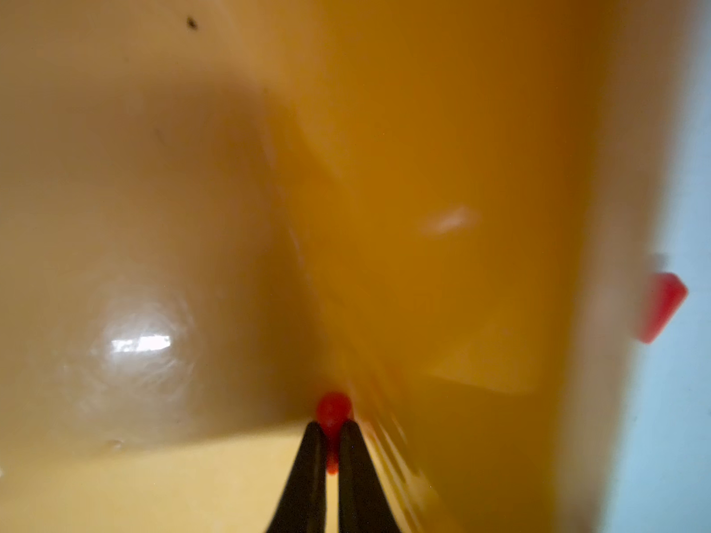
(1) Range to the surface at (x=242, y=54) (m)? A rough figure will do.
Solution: ~0.06 metres
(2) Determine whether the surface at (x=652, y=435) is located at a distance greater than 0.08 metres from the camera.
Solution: yes
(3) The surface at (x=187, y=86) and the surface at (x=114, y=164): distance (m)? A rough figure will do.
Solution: ~0.02 metres
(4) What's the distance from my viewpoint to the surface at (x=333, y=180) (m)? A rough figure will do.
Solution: ~0.08 metres
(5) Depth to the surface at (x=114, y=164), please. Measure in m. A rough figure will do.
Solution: ~0.06 metres
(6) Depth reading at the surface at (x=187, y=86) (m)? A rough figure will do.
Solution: ~0.06 metres
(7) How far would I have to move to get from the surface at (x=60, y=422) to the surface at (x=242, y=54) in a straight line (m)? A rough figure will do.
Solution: ~0.10 metres
